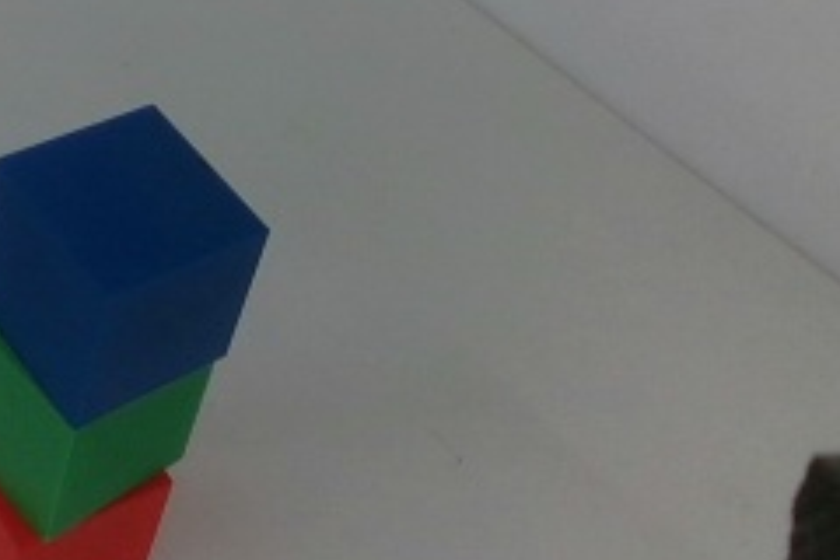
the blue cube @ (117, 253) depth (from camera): 36.5 centimetres.
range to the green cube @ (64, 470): 40.5 centimetres.
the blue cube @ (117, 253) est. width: 6.8 centimetres.
